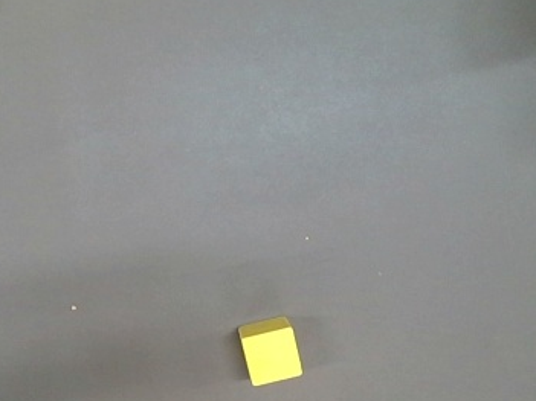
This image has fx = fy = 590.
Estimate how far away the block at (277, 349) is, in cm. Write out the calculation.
Actual span ≈ 5.2 cm
Edge pixels: (243, 358), (297, 344)
Span in the image = sqrt((297 - 243)^2 + (358 - 344)^2) = 56 px
Depth = focal length * actual span / span in the image = 590 * 5.2 / 56 = 54.8 cm
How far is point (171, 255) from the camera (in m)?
0.592
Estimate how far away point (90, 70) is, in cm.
56.3
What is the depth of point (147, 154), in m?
0.575
